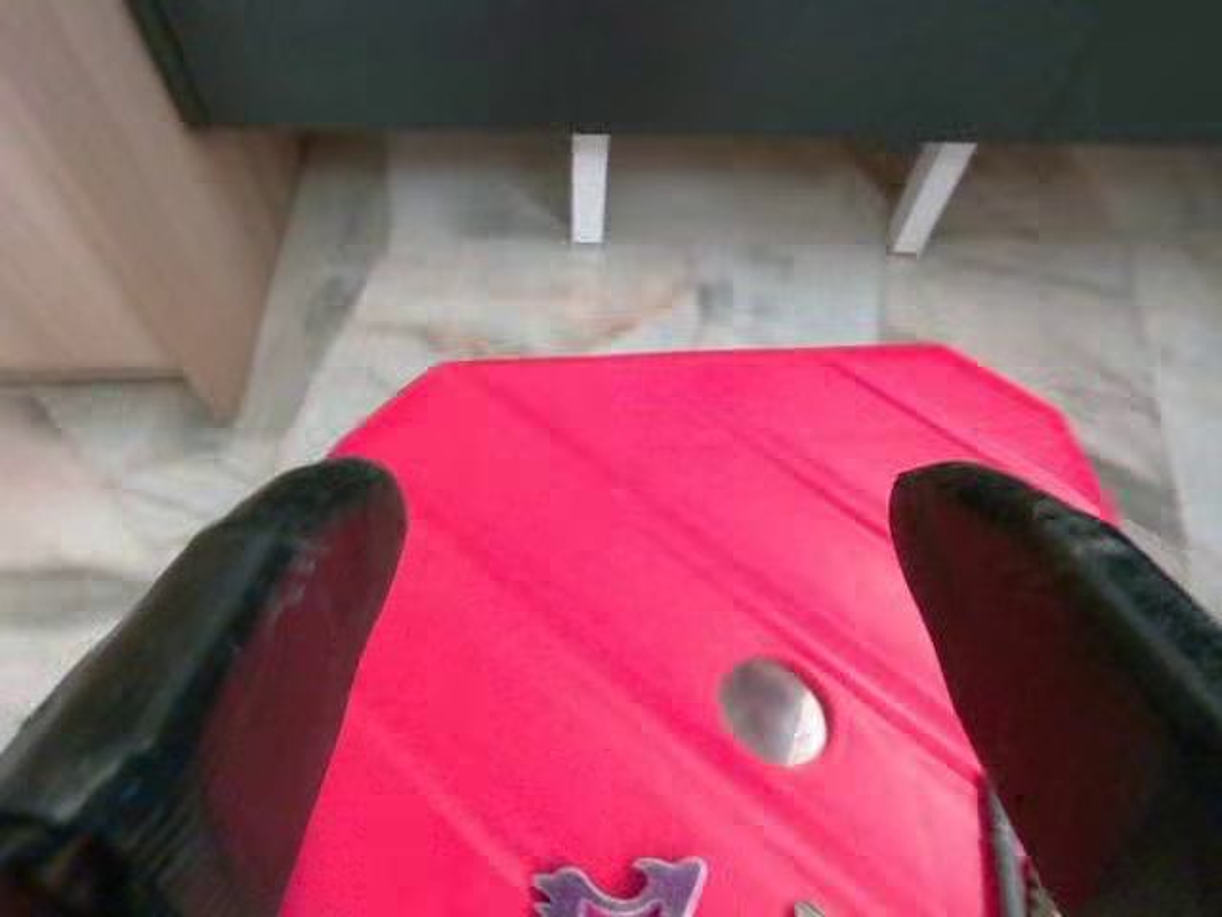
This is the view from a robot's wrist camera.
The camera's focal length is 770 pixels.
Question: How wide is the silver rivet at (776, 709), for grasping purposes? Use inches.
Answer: 1.2 inches

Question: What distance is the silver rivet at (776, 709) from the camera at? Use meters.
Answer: 0.213 meters

